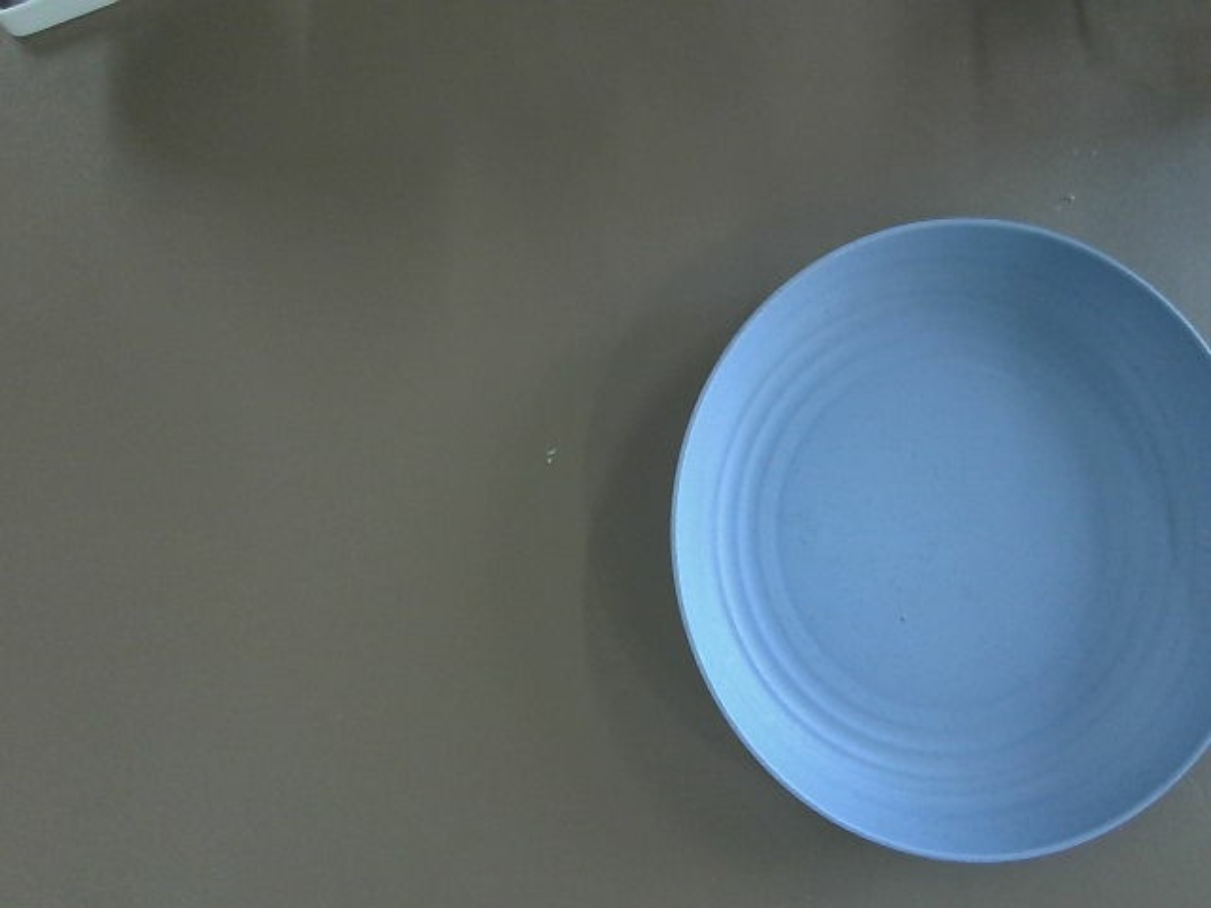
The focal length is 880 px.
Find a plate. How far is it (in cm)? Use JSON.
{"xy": [943, 490], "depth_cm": 33.4}
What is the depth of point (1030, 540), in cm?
33.7
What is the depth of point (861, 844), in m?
0.324
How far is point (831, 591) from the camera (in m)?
0.325
